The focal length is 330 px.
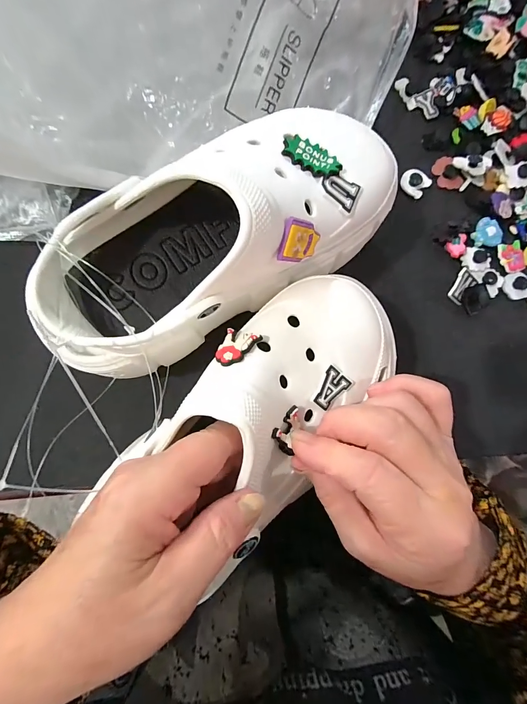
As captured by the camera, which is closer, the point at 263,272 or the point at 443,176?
the point at 263,272

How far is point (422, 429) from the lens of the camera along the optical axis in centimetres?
16.1

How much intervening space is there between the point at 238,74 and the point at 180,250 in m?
0.153

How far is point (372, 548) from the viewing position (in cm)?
16.3

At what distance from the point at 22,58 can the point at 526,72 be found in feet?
1.343

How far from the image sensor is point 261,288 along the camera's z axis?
0.215 m

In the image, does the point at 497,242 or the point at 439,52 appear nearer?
the point at 497,242

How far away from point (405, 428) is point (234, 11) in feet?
0.968

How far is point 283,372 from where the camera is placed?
180 mm

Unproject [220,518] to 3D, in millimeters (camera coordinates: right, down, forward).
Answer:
(-18, 72, 141)

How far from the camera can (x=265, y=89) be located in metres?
0.258

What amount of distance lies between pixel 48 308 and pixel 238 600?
22.9cm

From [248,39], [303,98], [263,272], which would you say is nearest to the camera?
[263,272]

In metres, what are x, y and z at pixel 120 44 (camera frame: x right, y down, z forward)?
(-0.104, -0.225, 0.240)

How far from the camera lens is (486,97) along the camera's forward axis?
0.980 feet

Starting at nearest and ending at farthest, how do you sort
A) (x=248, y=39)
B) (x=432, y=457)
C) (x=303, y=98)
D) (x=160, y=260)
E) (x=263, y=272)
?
1. (x=432, y=457)
2. (x=263, y=272)
3. (x=160, y=260)
4. (x=248, y=39)
5. (x=303, y=98)

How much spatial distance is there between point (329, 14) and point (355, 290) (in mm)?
225

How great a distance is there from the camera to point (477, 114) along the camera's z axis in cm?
29.8

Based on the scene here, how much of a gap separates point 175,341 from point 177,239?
0.218 feet

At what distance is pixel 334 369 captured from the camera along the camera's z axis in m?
0.189

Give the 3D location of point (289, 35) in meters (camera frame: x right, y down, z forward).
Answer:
(0.019, -0.237, 0.246)

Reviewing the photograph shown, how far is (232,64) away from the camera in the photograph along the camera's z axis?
0.244 meters

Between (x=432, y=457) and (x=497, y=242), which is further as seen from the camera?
(x=497, y=242)
